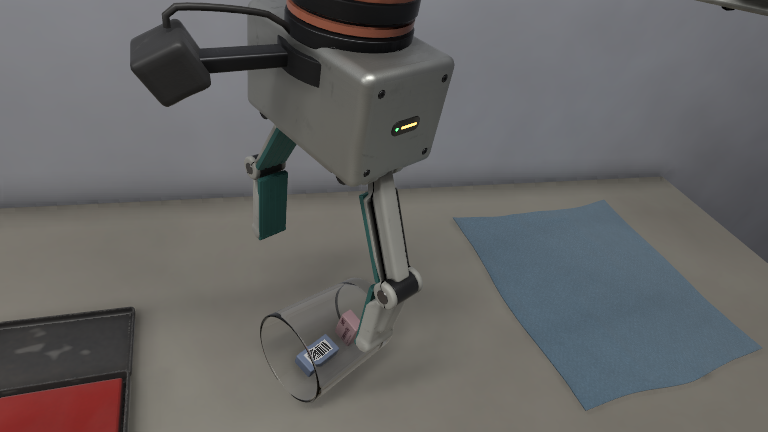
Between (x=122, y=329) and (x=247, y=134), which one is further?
(x=247, y=134)

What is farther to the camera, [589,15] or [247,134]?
[589,15]

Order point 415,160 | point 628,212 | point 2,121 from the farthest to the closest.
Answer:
1. point 628,212
2. point 2,121
3. point 415,160

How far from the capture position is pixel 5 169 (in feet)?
1.62

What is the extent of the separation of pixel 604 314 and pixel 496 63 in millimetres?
329

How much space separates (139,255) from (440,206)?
0.38 m

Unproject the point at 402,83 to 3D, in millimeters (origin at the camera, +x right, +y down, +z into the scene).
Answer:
(8, -59, 214)

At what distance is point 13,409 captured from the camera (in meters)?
0.35

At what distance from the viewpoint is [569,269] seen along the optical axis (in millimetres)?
615

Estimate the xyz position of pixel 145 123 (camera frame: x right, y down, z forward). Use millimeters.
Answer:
(-252, -98, 509)

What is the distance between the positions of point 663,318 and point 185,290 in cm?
54.5

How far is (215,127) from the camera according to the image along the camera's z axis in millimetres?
537

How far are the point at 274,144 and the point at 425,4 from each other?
29.9 centimetres

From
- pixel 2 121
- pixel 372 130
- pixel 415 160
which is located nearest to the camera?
pixel 372 130

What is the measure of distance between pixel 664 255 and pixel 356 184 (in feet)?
2.00

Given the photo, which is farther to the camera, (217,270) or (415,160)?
(217,270)

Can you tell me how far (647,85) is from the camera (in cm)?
70.9

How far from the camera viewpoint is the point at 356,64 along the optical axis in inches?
8.11

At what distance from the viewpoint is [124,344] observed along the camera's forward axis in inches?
16.54

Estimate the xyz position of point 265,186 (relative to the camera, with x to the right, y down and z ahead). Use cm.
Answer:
(-8.6, -2.1, 34.9)

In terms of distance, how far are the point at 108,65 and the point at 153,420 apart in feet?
1.07

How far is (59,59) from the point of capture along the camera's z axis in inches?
17.51

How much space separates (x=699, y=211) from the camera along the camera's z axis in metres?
0.80
